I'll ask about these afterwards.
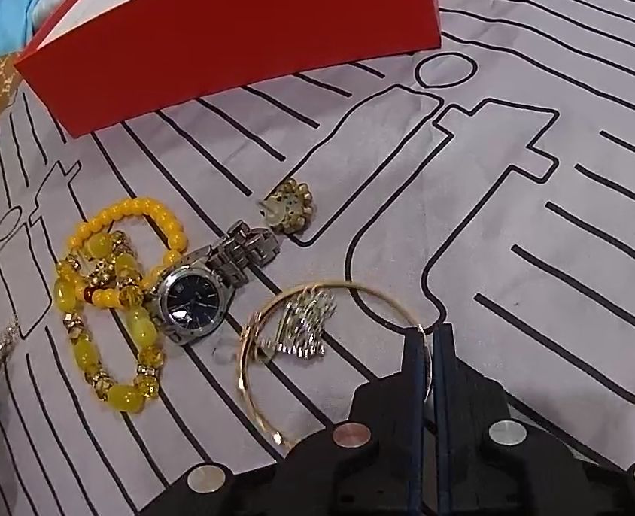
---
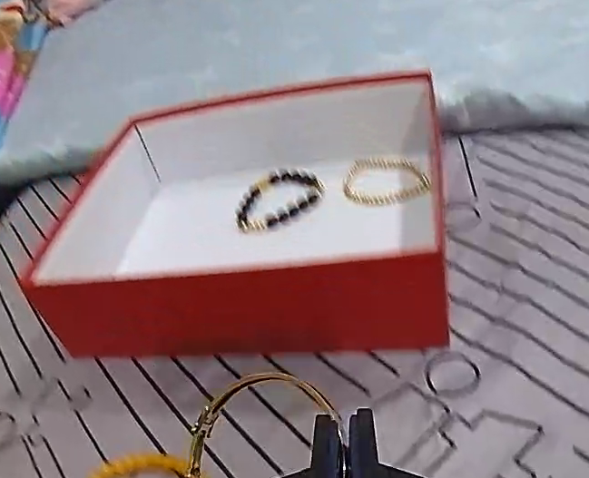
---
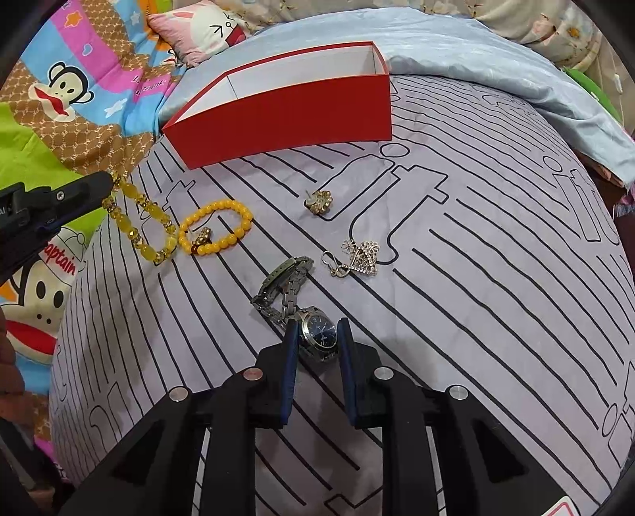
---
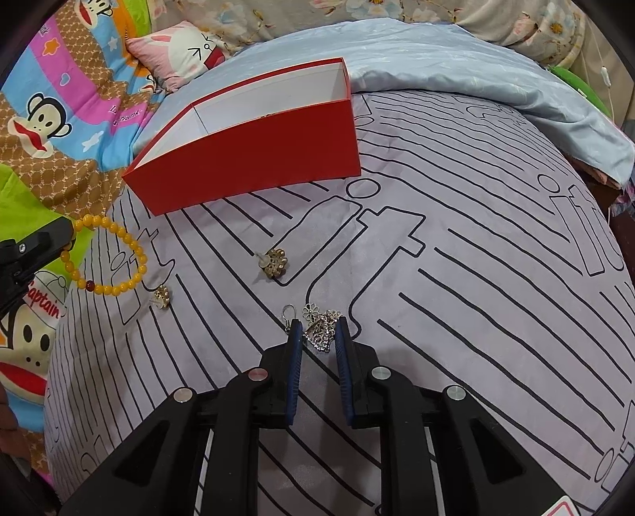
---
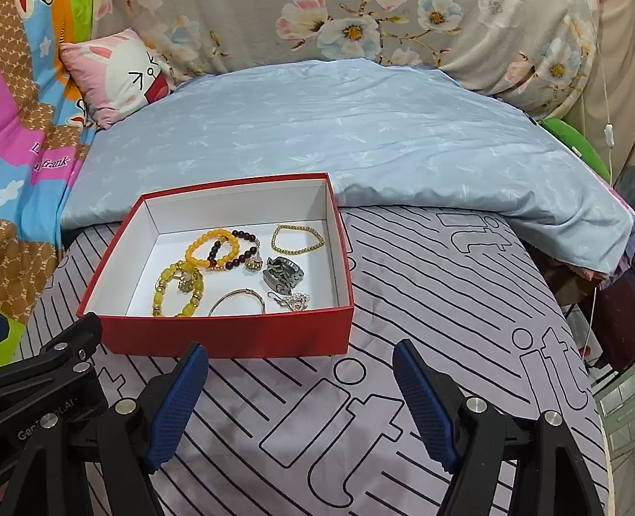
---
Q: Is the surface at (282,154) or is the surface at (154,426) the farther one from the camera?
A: the surface at (282,154)
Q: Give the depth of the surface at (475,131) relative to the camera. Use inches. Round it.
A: 21 in
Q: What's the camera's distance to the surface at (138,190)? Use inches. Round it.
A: 15 in
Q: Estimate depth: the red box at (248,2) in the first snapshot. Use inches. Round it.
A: 7 in
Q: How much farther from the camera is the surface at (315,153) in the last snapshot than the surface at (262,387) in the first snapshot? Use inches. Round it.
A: 11 in
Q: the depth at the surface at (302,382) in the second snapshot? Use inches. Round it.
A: 11 in
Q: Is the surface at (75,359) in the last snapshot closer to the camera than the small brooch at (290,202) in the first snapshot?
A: yes
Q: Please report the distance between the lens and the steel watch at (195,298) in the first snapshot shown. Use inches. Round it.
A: 6 in
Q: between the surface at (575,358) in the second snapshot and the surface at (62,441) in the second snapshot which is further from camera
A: the surface at (62,441) in the second snapshot
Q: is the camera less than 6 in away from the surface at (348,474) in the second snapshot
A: yes
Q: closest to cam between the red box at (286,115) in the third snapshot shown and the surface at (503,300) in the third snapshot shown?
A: the surface at (503,300) in the third snapshot shown
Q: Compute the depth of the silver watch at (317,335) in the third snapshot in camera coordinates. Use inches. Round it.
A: 5 in
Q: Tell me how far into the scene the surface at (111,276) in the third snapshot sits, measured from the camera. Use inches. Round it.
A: 8 in
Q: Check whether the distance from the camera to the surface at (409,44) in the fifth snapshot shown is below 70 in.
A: yes
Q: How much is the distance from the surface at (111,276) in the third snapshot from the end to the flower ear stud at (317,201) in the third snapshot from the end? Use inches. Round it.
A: 9 in
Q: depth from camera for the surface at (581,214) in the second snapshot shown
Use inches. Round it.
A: 12 in
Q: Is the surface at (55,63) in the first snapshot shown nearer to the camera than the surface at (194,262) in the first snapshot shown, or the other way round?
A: the surface at (194,262) in the first snapshot shown
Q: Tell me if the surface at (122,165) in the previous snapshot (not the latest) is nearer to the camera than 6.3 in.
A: no
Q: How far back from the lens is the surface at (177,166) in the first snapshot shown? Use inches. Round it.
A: 8 in
